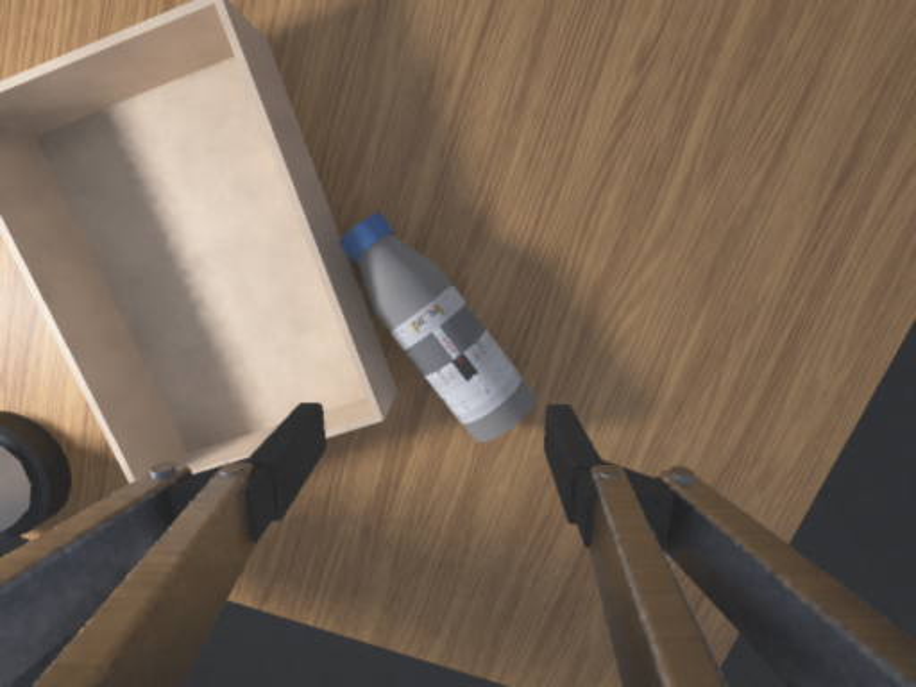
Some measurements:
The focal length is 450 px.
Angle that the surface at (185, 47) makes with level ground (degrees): 90
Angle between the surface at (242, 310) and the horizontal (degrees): 0
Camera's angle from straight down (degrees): 12
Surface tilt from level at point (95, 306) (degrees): 90
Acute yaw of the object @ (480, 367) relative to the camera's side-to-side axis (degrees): 53
